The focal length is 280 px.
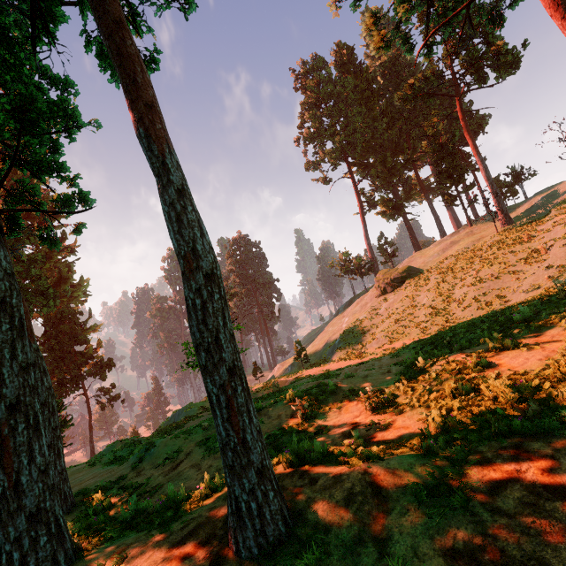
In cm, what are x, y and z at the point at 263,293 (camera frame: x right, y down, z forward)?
(-510, 261, 7250)

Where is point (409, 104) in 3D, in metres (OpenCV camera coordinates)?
(17.94, -25.36, 40.28)

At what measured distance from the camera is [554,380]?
5.51m

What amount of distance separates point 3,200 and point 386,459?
18308 millimetres

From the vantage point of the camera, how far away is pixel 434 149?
43812 millimetres

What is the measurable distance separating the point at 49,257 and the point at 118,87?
49052mm

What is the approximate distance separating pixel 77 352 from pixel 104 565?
1707 inches

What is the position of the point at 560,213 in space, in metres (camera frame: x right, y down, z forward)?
(23.19, -5.81, 23.67)

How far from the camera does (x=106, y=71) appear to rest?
26.4 feet

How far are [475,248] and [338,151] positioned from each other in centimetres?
3170

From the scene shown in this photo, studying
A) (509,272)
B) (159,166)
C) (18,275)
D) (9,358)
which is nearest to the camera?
(159,166)

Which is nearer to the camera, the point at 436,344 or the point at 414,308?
the point at 436,344

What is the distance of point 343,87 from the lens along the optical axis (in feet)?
178

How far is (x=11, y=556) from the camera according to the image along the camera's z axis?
4.34m

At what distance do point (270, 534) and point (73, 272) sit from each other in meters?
59.0

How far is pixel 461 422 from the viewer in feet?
19.4

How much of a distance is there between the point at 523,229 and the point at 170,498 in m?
33.4

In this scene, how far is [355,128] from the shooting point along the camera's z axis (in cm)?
4994

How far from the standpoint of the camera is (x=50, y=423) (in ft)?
32.3

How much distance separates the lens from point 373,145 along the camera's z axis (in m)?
57.7

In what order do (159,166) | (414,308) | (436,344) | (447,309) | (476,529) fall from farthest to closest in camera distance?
(414,308), (447,309), (436,344), (159,166), (476,529)

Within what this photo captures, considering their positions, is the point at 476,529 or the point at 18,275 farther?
the point at 18,275
